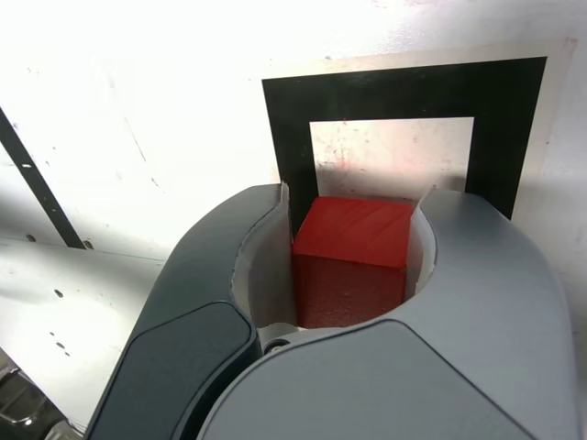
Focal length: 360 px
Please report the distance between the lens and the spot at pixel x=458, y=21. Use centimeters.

Roughly 11.2 centimeters

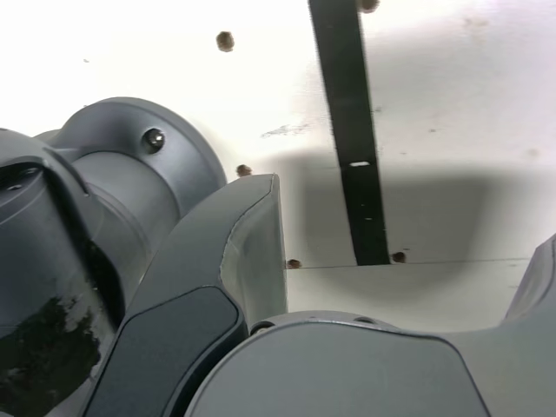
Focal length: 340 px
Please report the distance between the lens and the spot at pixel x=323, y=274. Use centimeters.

Roughly 21.9 centimeters

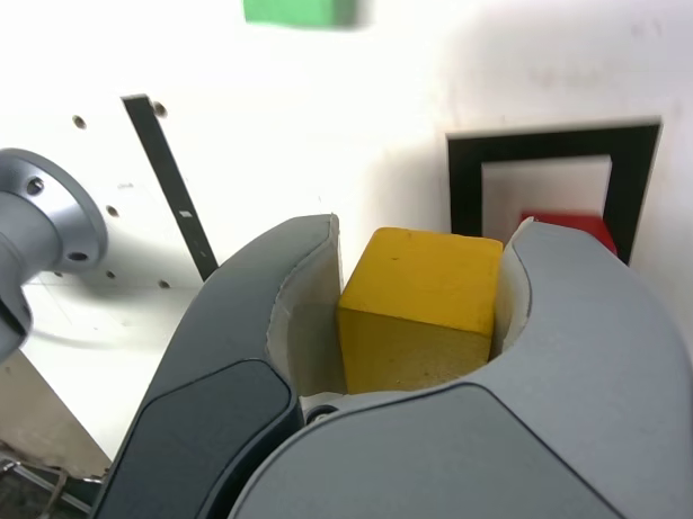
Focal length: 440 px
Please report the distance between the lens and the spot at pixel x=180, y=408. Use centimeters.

Roughly 7.0 centimeters

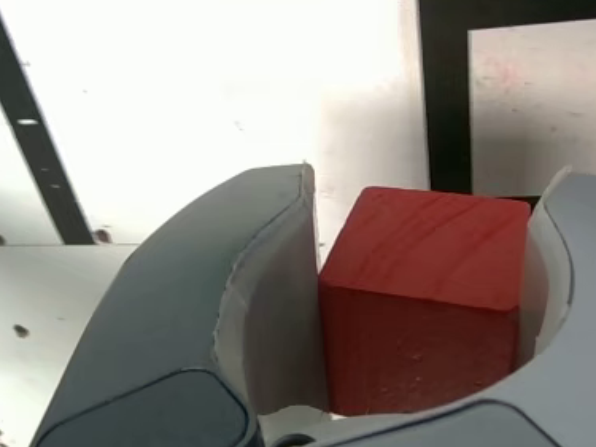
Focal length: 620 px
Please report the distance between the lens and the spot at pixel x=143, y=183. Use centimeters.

Roughly 29.2 centimeters

